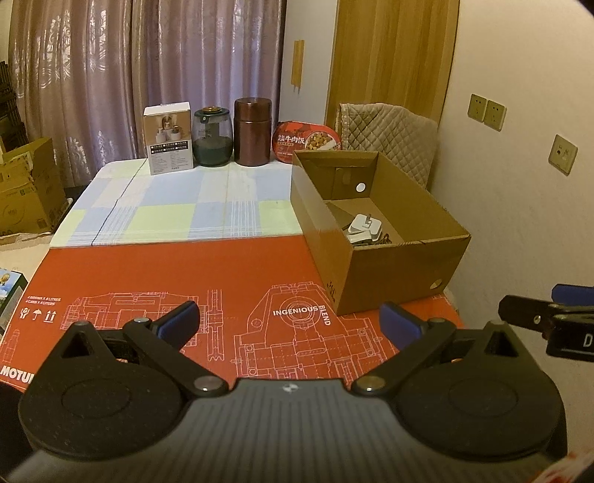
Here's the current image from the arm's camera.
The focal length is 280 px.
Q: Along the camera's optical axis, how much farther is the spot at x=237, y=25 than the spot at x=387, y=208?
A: 563 mm
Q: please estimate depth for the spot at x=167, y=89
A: 1322 mm
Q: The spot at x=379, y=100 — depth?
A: 852 mm
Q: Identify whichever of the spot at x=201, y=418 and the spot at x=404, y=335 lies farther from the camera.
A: the spot at x=404, y=335
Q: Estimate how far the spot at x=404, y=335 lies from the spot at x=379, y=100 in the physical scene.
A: 945 mm
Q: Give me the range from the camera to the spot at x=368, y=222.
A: 542 mm
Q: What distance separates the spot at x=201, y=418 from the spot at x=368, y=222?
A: 529 mm
